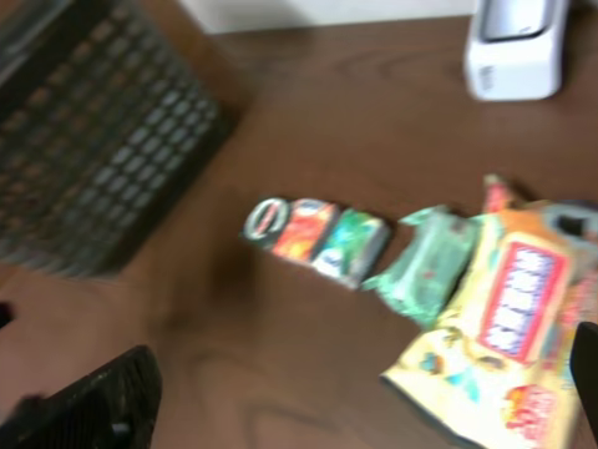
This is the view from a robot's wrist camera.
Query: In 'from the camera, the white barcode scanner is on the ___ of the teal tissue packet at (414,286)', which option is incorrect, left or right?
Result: left
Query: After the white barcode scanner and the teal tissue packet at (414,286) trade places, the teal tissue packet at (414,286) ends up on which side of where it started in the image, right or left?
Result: right
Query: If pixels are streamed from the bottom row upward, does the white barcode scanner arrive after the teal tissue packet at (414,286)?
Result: yes
